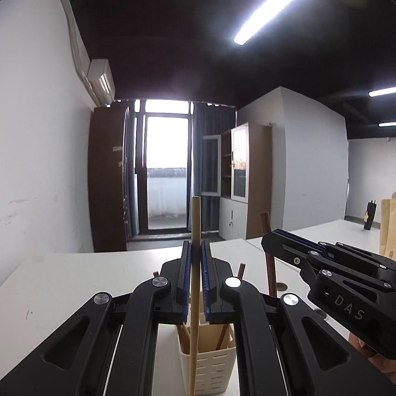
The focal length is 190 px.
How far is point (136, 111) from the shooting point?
290.6 cm

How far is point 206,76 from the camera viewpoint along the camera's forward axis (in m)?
2.409

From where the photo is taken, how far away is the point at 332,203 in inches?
95.86

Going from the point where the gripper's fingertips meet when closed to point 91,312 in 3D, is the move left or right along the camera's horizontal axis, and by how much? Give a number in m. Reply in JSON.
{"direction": "left", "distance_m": 0.038}

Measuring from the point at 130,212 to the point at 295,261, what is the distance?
10.076 feet

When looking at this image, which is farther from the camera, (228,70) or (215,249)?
(228,70)

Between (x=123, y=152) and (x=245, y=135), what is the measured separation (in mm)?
1524

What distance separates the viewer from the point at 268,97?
226.9 centimetres

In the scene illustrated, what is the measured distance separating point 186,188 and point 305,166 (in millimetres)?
2030

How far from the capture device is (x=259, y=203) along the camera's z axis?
2359mm

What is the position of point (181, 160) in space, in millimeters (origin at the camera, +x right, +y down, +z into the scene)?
(-285, -662, 3246)

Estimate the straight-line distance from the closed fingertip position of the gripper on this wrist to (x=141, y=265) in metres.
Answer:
0.640

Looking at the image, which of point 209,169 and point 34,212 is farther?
point 209,169

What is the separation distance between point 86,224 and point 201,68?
254.6 cm

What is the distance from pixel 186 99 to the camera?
9.496 ft

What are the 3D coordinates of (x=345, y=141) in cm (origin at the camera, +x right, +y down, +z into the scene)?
(258.7, -99.9, 240.9)

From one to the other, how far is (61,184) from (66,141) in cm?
36.7

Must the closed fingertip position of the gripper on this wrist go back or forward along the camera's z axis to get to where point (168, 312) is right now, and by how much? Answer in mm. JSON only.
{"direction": "back", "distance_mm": 66}

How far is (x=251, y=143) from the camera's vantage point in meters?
2.238

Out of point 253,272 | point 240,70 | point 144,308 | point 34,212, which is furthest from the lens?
point 240,70

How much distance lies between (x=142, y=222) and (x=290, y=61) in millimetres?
3466

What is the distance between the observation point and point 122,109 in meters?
1.882

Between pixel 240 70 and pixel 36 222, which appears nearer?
pixel 36 222

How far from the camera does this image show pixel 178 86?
2.641m

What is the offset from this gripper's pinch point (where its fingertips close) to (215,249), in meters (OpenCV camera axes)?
(0.088, 0.203, 0.721)

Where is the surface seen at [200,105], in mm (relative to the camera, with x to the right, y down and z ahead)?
(41, -1637, 3047)

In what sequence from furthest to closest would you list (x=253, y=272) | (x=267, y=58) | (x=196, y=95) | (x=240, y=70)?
(x=196, y=95)
(x=240, y=70)
(x=267, y=58)
(x=253, y=272)
